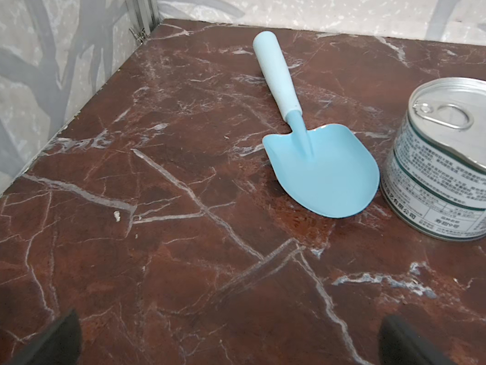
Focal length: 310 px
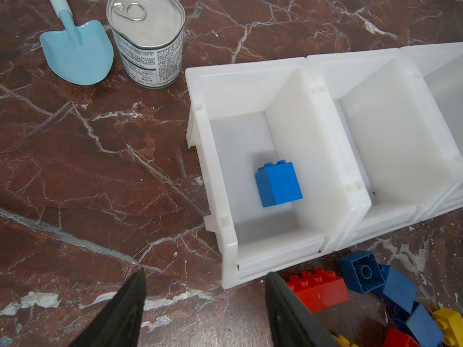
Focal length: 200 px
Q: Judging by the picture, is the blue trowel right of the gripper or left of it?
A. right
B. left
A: B.
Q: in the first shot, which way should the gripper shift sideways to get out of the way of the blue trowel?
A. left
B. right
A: A.
